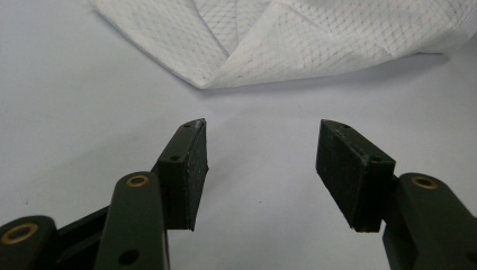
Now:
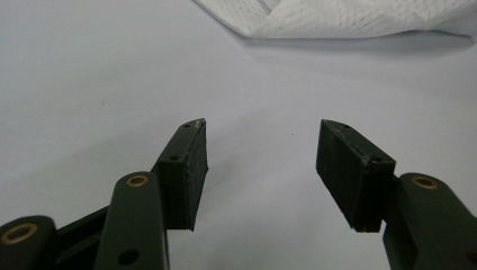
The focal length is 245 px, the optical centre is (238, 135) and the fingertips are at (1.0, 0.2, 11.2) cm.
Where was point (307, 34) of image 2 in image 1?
[270, 80]
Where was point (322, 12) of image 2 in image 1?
[284, 55]
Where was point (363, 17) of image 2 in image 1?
[329, 57]
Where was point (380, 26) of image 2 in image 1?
[348, 64]
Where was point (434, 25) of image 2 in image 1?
[404, 55]
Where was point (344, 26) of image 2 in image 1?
[309, 68]
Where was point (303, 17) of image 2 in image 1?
[263, 62]
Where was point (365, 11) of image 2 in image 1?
[330, 50]
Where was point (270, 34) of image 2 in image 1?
[228, 83]
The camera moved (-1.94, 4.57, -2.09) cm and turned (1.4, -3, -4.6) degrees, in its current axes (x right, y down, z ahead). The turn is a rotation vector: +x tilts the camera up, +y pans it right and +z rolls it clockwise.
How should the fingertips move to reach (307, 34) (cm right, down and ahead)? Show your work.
Same point in image 1: (270, 80)
Lens distortion: small
With the camera's turn undone = (270, 80) rotated by (-1.4, 3, 4.6) degrees = (287, 89)
Shift in y = 89 − 34 = 55 px
Pixels from centre = 89 − 135 = -46 px
Depth = (focal length × move down − pixels from centre × move ahead) ÷ shift = (245 × 4.57 − (-46) × (-2.09)) ÷ 55 = (1119.65 − 96.14) ÷ 55 = 1023.51 ÷ 55 = 18.6 cm
Right of the camera = (x − centre x) × depth ÷ focal length = (307 − 238) × 18.6 ÷ 245 = 5.2 cm
Down from the camera = (y − centre y) × depth ÷ focal length = (34 − 135) × 18.6 ÷ 245 = -7.7 cm
Offset = (right, down, depth) − fingertips = (5.2, -7.7, 18.6) − (1.0, 0.2, 11.2) = (4.2, -7.9, 7.4) cm
Between the fingers? no
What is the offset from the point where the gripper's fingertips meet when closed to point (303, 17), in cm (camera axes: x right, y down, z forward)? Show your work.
Same point in image 1: (263, 62)
Lens distortion: small
With the camera's turn undone = (263, 62) rotated by (-1.4, 3, 4.6) degrees = (281, 71)
Shift in y = 71 − 17 = 54 px
Pixels from centre = 71 − 135 = -64 px
Depth = (focal length × move down − pixels from centre × move ahead) ÷ shift = (245 × 4.57 − (-64) × (-2.09)) ÷ 54 = (1119.65 − 133.76) ÷ 54 = 985.89 ÷ 54 = 18.3 cm
Right of the camera = (x − centre x) × depth ÷ focal length = (303 − 238) × 18.3 ÷ 245 = 4.9 cm
Down from the camera = (y − centre y) × depth ÷ focal length = (17 − 135) × 18.3 ÷ 245 = -8.8 cm
Offset = (right, down, depth) − fingertips = (4.9, -8.8, 18.3) − (1.0, 0.2, 11.2) = (3.9, -9.0, 7.1) cm
Between the fingers? no
